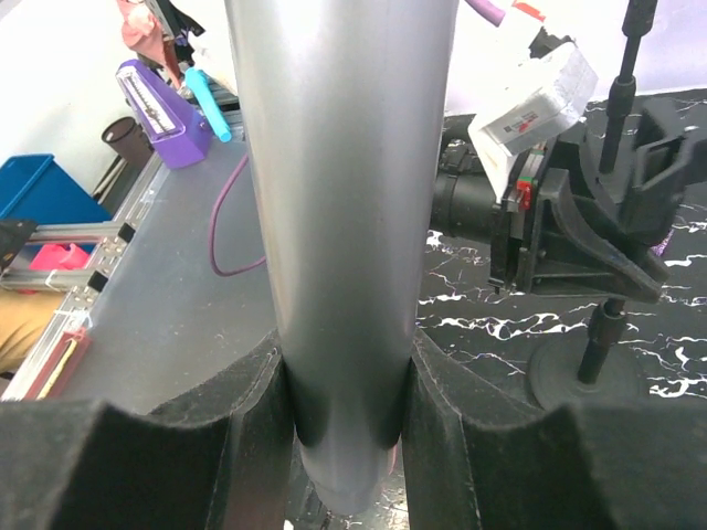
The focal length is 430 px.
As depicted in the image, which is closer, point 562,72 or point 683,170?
point 562,72

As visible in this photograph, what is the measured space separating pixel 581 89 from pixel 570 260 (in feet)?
0.381

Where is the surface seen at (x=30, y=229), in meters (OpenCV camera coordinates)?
(-0.670, -0.083, 0.885)

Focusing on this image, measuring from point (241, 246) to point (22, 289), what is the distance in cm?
48.8

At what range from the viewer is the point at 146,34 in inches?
46.89

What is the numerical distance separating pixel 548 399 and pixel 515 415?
42.0 centimetres

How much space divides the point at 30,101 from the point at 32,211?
649mm

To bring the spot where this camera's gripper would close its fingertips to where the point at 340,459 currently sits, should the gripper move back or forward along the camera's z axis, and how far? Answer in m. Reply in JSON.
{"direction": "back", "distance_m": 0.033}

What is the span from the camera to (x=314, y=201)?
68 millimetres

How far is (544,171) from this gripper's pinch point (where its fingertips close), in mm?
154

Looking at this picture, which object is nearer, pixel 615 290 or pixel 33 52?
pixel 615 290

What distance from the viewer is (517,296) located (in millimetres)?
509

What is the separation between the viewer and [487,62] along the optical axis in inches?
26.32

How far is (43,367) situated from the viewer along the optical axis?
680mm

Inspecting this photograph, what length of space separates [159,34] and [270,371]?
1.419 metres

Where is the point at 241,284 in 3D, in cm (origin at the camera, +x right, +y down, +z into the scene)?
(-17.2, 2.3, 66.3)

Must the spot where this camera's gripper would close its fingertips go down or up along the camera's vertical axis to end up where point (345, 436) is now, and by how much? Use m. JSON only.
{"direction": "down", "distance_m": 0.022}

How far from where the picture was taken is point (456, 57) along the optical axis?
68.1cm

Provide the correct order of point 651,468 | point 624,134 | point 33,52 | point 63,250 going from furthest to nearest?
point 33,52 → point 63,250 → point 624,134 → point 651,468

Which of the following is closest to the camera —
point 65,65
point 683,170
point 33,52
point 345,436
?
point 345,436

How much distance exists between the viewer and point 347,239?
0.072 metres

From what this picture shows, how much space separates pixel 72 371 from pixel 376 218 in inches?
30.30

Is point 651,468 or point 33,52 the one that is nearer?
point 651,468

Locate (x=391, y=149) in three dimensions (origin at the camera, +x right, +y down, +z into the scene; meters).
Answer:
(0.005, -0.017, 0.063)

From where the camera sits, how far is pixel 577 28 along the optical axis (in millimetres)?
598

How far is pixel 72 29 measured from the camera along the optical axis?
7.096 ft

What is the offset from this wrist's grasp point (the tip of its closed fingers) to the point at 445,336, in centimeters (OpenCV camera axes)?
(10.9, 5.9, 36.1)
